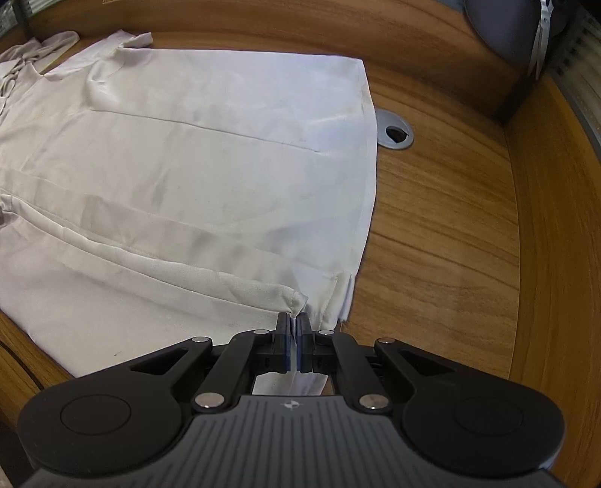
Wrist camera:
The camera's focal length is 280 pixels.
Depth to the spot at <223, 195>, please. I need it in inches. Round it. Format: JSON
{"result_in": 9}
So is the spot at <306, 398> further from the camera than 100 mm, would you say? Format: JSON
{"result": false}
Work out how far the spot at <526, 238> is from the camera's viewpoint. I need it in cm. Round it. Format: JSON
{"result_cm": 23}
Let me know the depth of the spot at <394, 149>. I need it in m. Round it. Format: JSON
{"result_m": 0.27}
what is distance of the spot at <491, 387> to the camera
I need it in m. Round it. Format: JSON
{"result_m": 0.05}
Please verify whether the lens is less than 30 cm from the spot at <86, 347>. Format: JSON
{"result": true}
